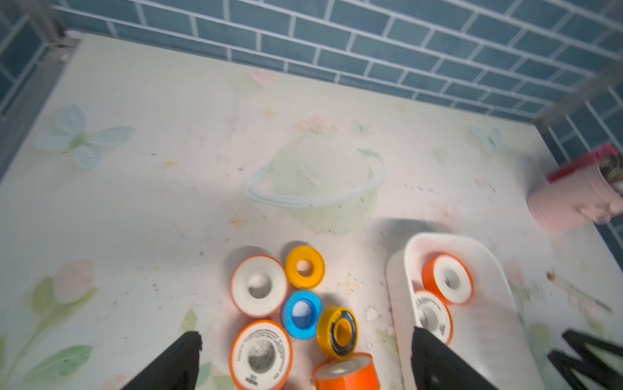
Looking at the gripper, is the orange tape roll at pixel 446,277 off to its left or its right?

Right

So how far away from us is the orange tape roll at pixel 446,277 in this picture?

340 millimeters

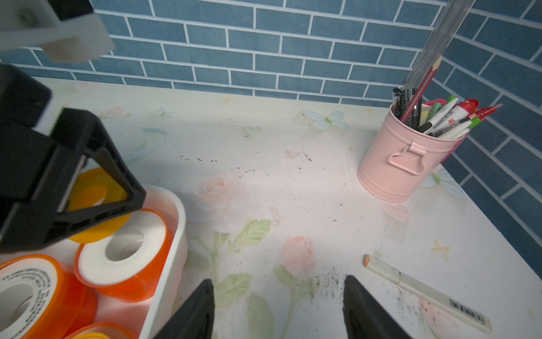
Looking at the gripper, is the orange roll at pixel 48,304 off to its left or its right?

Left

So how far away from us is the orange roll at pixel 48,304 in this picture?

140 millimeters

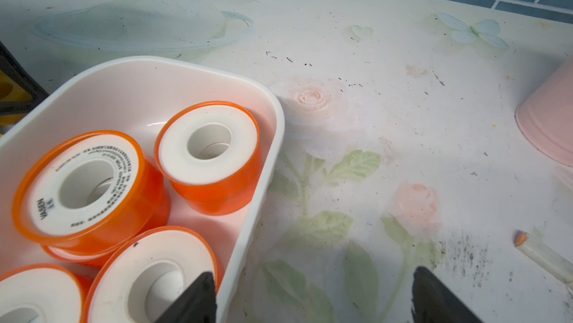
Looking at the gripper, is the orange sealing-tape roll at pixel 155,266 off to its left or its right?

Left

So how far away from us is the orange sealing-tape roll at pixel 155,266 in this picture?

157 millimeters

